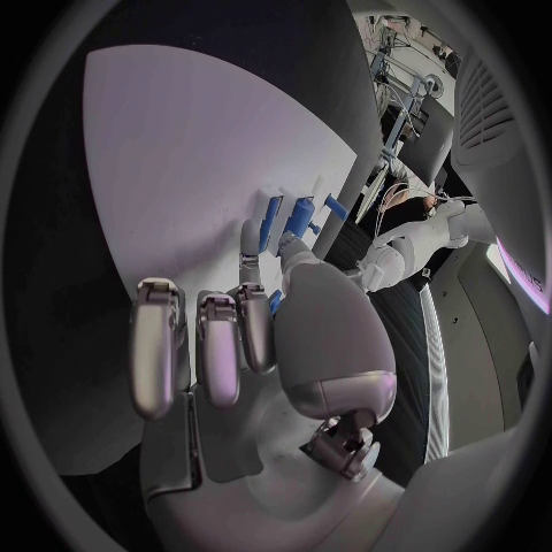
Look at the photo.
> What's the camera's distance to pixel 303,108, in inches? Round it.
4 in
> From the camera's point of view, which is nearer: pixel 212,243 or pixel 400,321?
Pixel 212,243
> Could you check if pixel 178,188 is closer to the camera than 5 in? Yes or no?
Yes
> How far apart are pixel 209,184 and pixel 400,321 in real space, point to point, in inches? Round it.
84 in
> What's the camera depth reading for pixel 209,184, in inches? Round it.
3 in
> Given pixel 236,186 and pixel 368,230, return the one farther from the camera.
Pixel 368,230
